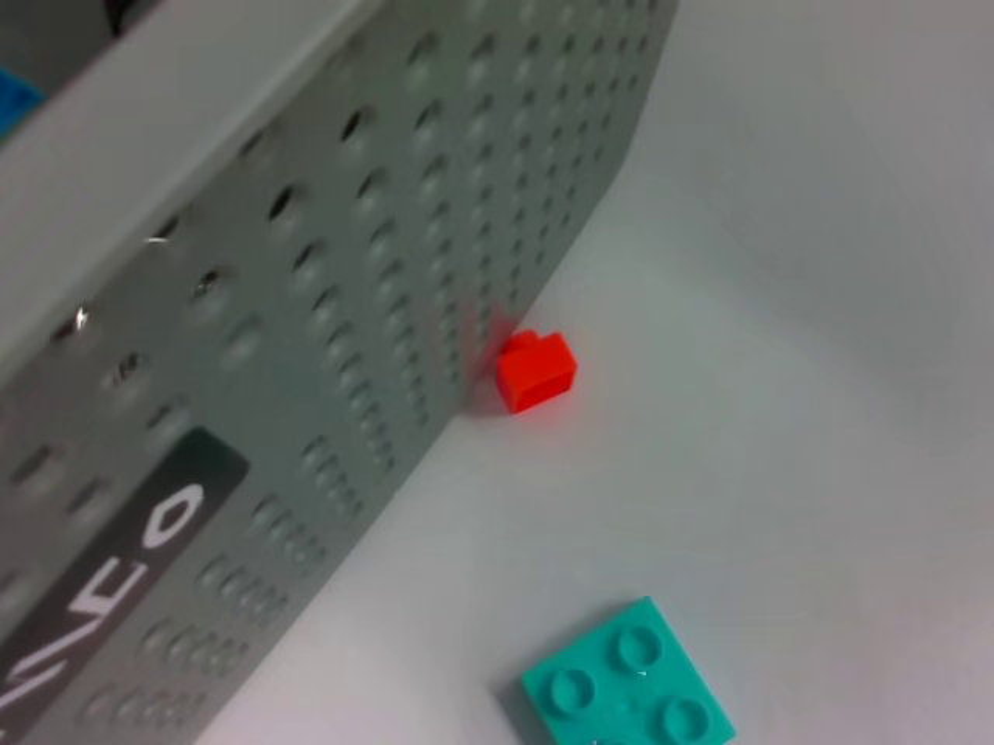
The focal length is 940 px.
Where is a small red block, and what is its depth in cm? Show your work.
Pixel: (536, 368)
Endpoints: (498, 384), (568, 348)
Size in pixels = sqrt((568 - 498)^2 + (384 - 348)^2) = 79 px
Physical size: about 1.7 cm
Depth = focal length * physical size / size in pixels = 940 * 1.7 / 79 = 20.2 cm
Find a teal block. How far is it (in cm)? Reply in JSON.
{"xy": [623, 686], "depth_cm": 18.5}
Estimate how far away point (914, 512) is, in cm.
20.6
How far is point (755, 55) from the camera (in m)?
0.244
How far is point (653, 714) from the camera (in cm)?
18.3
